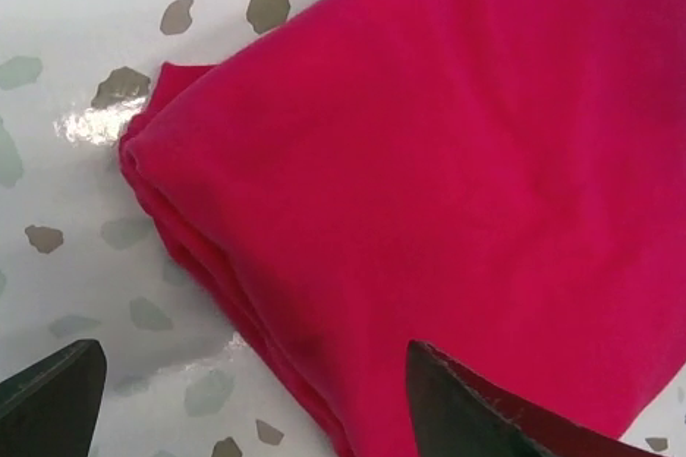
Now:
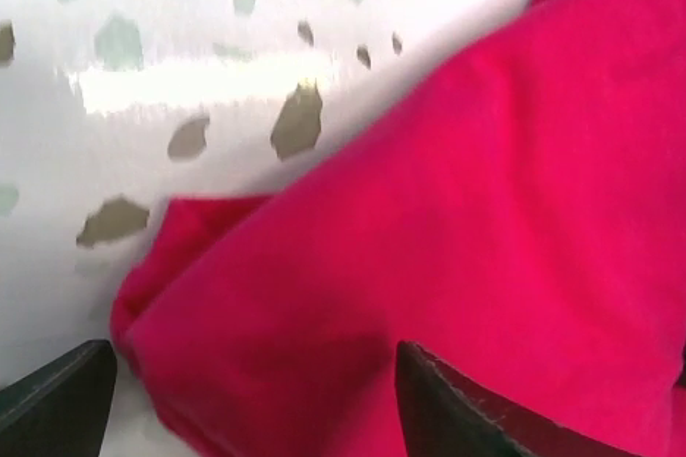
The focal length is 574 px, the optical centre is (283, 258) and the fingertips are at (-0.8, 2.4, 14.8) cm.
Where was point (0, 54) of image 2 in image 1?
out of view
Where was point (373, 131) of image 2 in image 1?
out of view
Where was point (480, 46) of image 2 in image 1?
out of view
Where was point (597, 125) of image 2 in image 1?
out of view
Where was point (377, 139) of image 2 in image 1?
[337, 0]
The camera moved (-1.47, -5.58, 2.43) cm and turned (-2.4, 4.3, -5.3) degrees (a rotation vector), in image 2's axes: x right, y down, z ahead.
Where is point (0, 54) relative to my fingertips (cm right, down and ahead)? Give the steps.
Same point in image 1: out of view, so can't triangulate
Depth ≈ 12.9 cm
Right of the camera = (x - centre x) · depth / focal length = (0 - 283) · 12.9 / 574 = -6.4 cm
Down from the camera = (y - centre y) · depth / focal length = (54 - 258) · 12.9 / 574 = -4.6 cm
From the fingertips = (right, down, depth) - fingertips = (-6.4, -4.6, 12.9) - (-0.8, 2.4, 14.8) = (-5.6, -7.0, -1.9) cm
Between the fingers? no
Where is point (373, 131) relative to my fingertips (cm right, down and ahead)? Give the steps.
Same point in image 1: out of view, so can't triangulate
Depth ≈ 15.7 cm
Right of the camera = (x - centre x) · depth / focal length = (373 - 283) · 15.7 / 574 = 2.5 cm
Down from the camera = (y - centre y) · depth / focal length = (131 - 258) · 15.7 / 574 = -3.5 cm
From the fingertips = (right, down, depth) - fingertips = (2.5, -3.5, 15.7) - (-0.8, 2.4, 14.8) = (3.3, -5.9, 0.9) cm
Between the fingers? no
